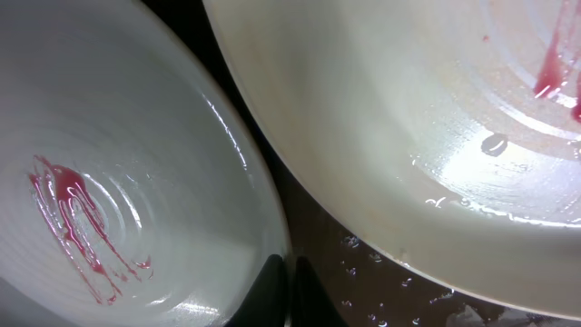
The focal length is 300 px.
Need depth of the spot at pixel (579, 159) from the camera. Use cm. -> Roughly 8.1 centimetres from the viewpoint.
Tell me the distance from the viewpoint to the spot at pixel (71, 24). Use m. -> 0.089 metres, roughly.
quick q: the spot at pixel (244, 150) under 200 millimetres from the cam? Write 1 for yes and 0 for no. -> 1
